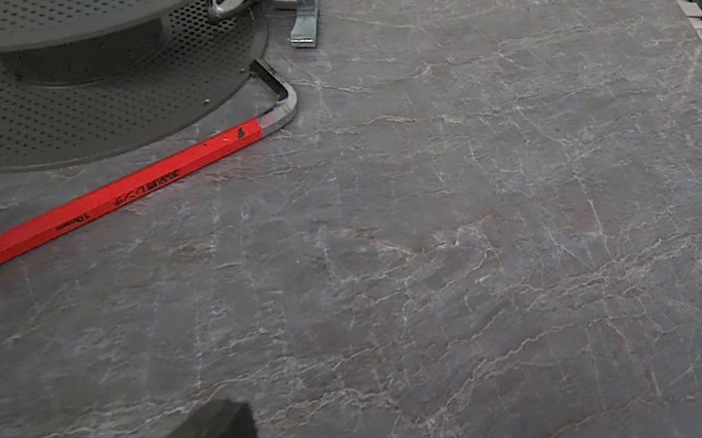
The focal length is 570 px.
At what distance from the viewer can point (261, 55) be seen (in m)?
0.376

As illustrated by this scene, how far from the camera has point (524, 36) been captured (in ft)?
1.278

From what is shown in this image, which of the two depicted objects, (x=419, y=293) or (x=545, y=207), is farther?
(x=545, y=207)

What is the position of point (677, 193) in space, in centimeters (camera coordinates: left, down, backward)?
(-18.3, -1.1, -29.0)

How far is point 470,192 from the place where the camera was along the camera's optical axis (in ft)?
0.983

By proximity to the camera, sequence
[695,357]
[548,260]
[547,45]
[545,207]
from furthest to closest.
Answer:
[547,45] → [545,207] → [548,260] → [695,357]

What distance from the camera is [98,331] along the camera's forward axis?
26.9cm

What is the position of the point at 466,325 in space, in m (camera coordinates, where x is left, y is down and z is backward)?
(-0.051, 0.043, -0.253)

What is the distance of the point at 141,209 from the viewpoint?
1.009 feet

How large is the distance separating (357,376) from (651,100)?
0.251 metres

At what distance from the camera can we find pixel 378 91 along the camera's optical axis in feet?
1.165

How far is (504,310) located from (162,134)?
19.9 cm

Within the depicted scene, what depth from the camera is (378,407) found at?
0.236 metres

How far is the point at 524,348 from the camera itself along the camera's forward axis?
24.4cm

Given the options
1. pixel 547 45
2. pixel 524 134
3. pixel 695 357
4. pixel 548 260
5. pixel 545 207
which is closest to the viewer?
pixel 695 357

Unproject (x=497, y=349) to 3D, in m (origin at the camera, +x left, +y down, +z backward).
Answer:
(-0.063, 0.052, -0.245)

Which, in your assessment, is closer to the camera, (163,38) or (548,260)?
(548,260)

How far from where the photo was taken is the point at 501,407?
0.230m

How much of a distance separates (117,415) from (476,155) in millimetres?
189

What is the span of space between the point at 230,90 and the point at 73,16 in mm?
87

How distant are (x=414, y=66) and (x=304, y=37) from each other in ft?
0.238

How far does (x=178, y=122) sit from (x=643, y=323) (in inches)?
10.17
